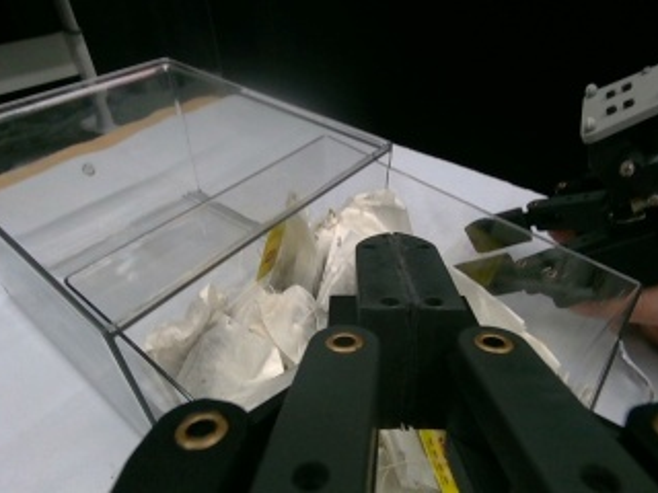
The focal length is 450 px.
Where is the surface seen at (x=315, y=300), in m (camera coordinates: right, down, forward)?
(-0.006, 0.024, 0.201)

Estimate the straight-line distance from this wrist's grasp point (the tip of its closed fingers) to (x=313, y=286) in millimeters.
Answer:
102

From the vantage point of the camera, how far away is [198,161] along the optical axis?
35.4 centimetres

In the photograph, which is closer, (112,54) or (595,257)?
(595,257)

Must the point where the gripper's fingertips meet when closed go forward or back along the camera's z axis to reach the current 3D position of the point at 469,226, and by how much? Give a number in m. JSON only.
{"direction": "forward", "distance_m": 0.092}

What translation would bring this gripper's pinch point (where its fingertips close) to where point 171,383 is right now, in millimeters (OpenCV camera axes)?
(-61, 33, 19)

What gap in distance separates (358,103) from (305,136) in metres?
1.22

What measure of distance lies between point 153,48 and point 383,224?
2.12 m

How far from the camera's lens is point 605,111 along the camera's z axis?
0.20 metres

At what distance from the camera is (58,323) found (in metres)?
0.21

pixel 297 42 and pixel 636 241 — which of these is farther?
pixel 297 42

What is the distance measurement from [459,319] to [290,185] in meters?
0.16

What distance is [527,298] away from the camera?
198 millimetres

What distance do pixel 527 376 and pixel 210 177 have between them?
12.89 inches

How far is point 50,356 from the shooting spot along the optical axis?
26.0 centimetres

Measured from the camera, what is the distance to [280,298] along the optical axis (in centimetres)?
19.8

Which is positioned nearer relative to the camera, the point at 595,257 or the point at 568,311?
the point at 568,311

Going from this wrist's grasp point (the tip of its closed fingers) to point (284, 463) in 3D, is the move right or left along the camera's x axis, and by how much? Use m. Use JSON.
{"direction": "left", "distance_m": 0.020}

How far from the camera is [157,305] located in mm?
144

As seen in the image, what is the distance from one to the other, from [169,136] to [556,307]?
0.925 ft

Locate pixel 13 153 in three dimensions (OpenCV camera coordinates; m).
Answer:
(-0.179, -0.053, 0.257)

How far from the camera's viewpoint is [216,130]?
0.31m

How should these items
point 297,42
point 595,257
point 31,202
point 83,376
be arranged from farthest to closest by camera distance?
1. point 297,42
2. point 31,202
3. point 83,376
4. point 595,257

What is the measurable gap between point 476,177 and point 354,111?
108.7 cm

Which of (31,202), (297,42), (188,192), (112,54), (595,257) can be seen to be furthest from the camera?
(112,54)

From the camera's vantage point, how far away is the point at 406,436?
155 millimetres

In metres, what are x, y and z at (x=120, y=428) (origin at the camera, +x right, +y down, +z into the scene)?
(-0.105, 0.092, 0.228)
